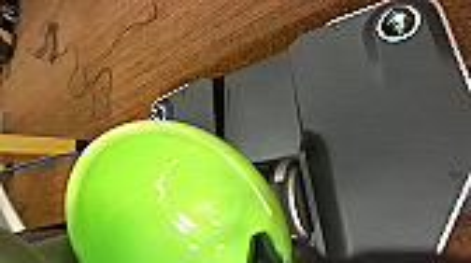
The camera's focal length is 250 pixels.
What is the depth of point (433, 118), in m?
0.35
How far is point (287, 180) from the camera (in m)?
0.36
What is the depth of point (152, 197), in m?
0.15
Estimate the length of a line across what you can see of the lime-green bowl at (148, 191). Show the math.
True size ≈ 11.1 cm
Edge pixels: (68, 191), (270, 191)
Size in pixels = 270 − 68 = 202 px
